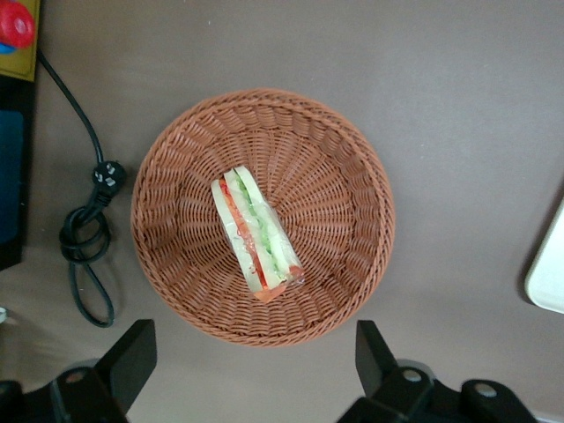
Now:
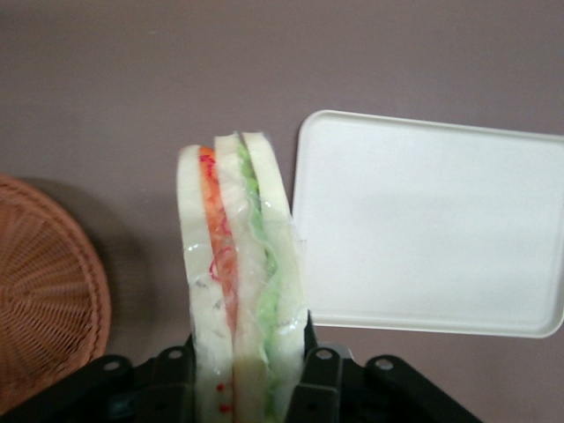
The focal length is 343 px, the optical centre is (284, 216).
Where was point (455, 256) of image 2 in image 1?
out of view
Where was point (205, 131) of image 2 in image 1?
[502, 95]
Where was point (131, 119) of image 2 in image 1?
[432, 68]
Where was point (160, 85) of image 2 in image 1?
[472, 36]
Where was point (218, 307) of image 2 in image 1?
moved
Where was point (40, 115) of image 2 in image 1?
[344, 47]
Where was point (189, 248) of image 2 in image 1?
moved
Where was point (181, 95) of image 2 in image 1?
[490, 52]
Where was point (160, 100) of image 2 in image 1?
[467, 54]
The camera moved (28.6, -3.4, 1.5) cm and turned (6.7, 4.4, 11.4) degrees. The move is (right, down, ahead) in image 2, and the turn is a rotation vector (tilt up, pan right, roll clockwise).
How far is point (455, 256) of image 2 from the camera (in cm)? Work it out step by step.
In image 1: out of view, so can't triangulate
Depth ~ 44.3 cm
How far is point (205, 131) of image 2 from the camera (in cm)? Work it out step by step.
In image 1: (502, 95)
Lens distortion: small
Without the rotation = (502, 95) rotated by (-6.7, -4.4, -11.4) degrees = (438, 108)
Disparity in x = 438 - 205 = 233 px
Pixels from centre = 438 - 284 = 154 px
Depth = (focal length * move right - pixels from centre * move ahead) / disparity = (343 * 28.6 - 154 * 1.5) / 233 = (9809.8 - 231) / 233 = 9578.8 / 233 = 41.1 cm
